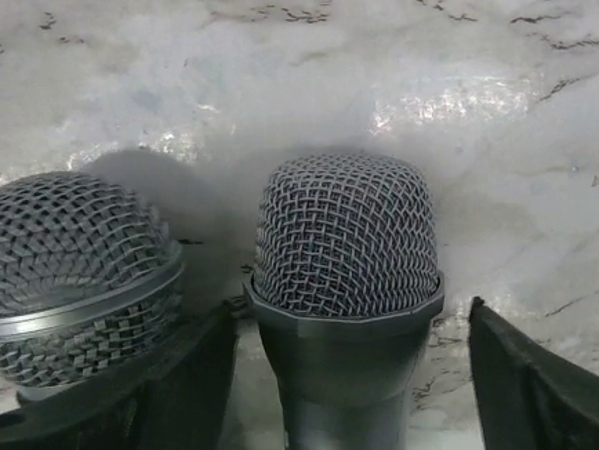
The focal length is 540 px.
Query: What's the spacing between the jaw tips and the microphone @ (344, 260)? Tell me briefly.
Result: The microphone @ (344, 260) lies roughly 1.3 inches from the fingertips.
